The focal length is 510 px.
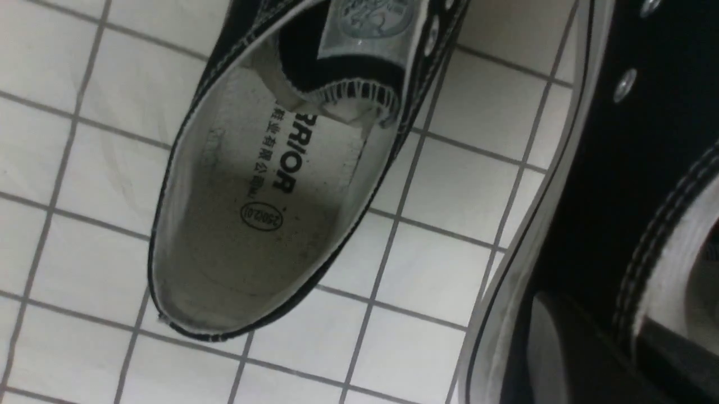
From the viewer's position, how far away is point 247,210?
21.2 centimetres

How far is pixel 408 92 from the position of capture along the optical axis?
0.465 ft

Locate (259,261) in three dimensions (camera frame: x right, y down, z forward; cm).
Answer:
(-4.1, 2.3, 21.1)

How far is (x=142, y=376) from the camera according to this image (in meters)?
0.228

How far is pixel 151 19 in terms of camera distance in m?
0.220

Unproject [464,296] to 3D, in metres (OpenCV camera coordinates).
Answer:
(0.048, 0.042, 0.235)

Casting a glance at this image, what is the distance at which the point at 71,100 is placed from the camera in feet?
0.719

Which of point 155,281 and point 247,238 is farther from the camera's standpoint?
point 247,238

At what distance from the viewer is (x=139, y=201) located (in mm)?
223

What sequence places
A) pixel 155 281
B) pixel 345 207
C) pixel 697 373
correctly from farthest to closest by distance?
pixel 345 207 → pixel 155 281 → pixel 697 373

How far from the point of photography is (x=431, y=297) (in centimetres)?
23.4

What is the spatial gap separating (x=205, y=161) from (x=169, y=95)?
0.038 m

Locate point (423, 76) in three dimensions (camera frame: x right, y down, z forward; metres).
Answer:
(0.019, -0.038, 0.148)

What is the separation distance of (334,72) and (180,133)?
0.170ft

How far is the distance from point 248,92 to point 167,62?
4.3 cm

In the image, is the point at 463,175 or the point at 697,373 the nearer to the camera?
the point at 697,373

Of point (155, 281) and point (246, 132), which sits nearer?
point (155, 281)

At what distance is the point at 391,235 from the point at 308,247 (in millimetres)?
40

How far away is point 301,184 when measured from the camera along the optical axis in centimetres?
21.3

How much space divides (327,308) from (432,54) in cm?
12.8

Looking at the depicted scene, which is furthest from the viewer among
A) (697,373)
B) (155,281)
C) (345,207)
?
(345,207)

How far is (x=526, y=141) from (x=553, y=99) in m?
0.023

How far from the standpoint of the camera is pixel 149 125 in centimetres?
22.2
